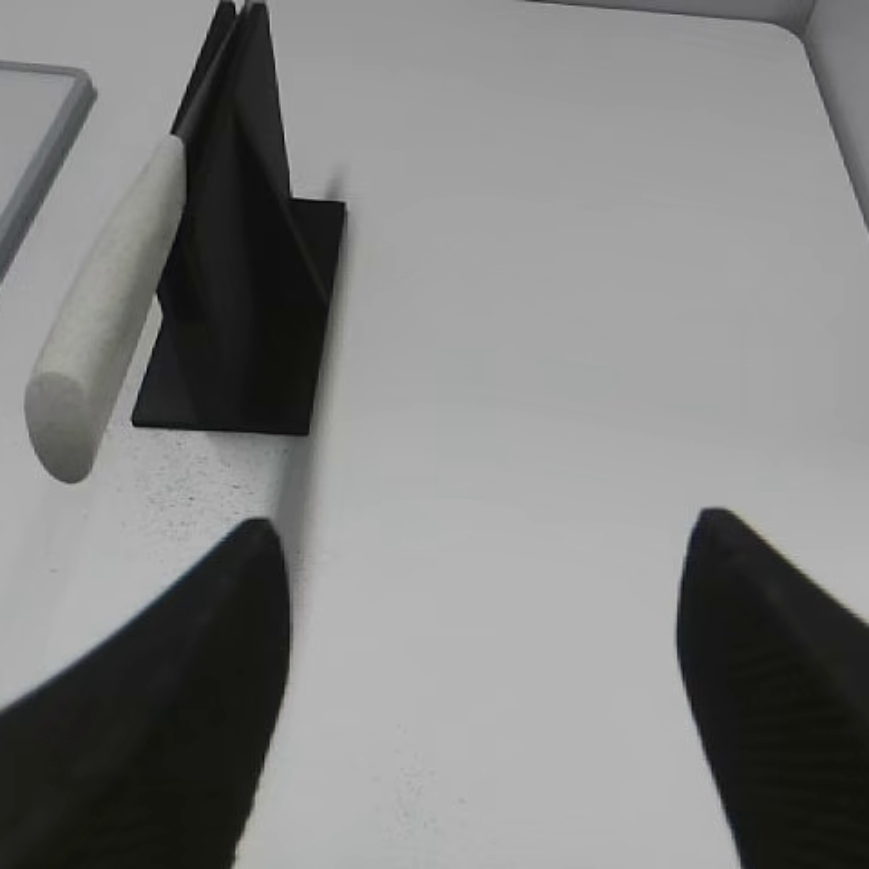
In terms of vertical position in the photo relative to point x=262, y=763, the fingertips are further up.
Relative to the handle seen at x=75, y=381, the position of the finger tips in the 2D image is lower.
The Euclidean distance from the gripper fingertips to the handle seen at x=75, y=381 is 0.162 m.
